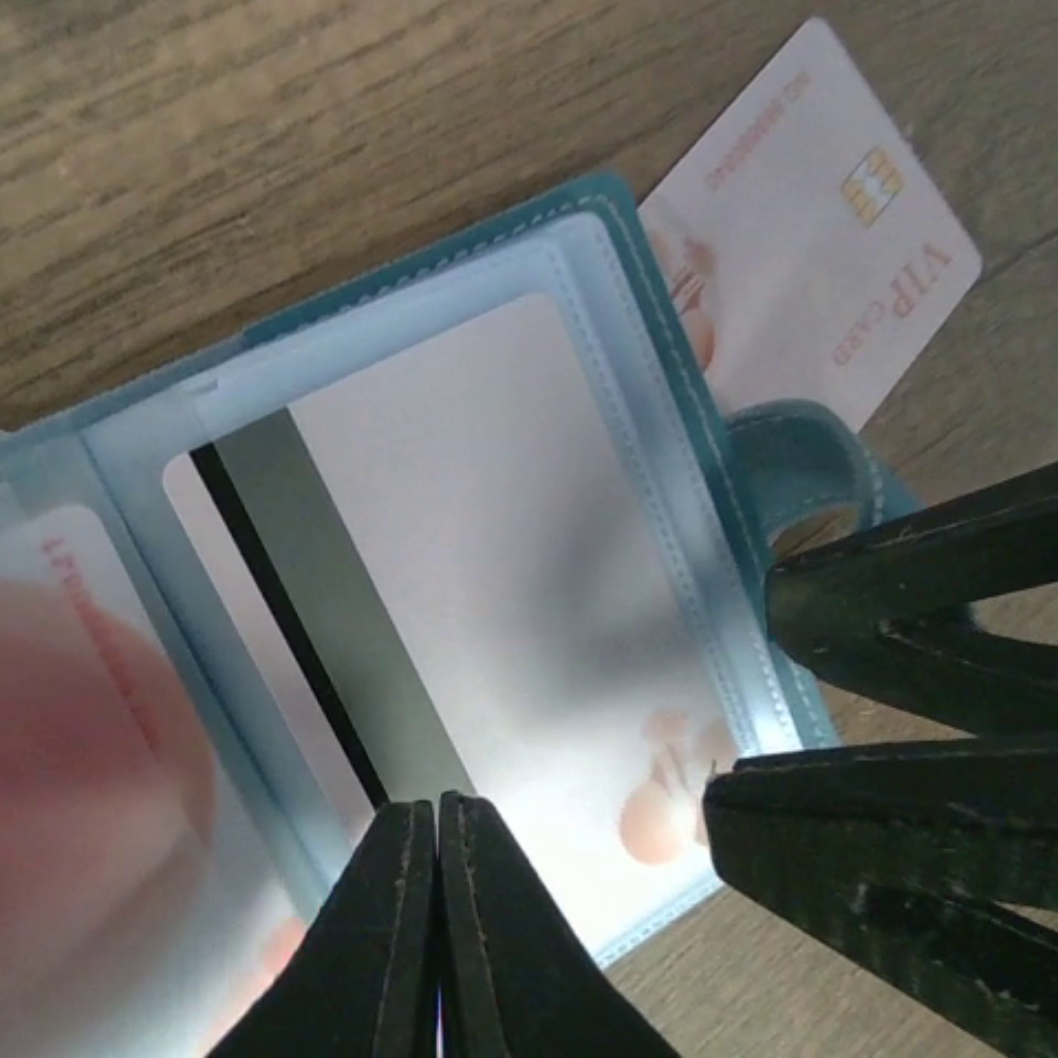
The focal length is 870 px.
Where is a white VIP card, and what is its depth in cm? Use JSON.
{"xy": [812, 252], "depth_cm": 14.0}
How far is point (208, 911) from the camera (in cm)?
9.8
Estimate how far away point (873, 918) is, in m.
0.083
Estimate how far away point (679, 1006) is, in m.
0.141
